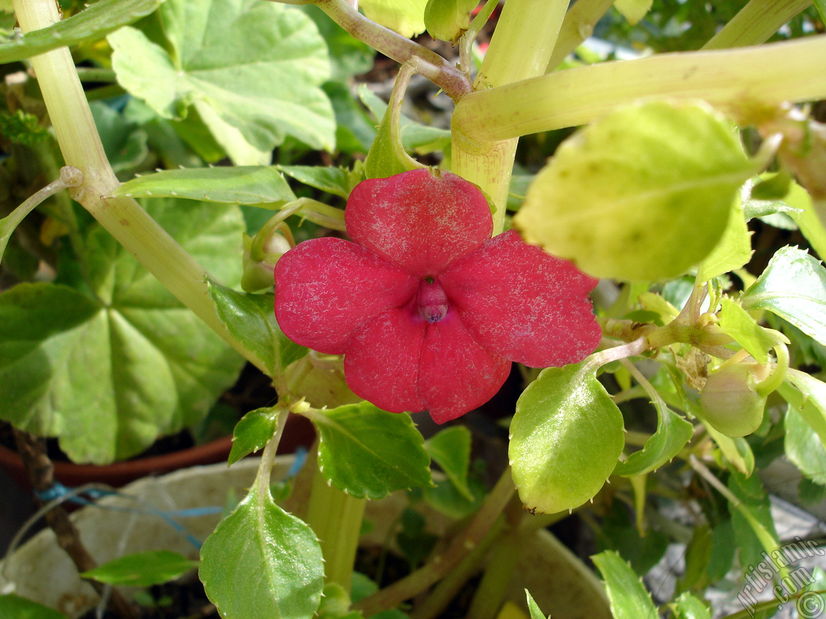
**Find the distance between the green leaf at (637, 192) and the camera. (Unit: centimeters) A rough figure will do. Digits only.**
8

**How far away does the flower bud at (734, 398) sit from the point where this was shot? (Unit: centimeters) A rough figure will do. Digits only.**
11

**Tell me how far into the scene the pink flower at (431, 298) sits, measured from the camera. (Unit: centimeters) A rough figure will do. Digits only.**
11

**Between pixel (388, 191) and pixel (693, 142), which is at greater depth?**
pixel (388, 191)

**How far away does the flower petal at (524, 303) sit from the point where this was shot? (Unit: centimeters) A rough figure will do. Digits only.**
11

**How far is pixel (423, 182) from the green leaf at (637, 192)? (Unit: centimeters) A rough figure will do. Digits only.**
3

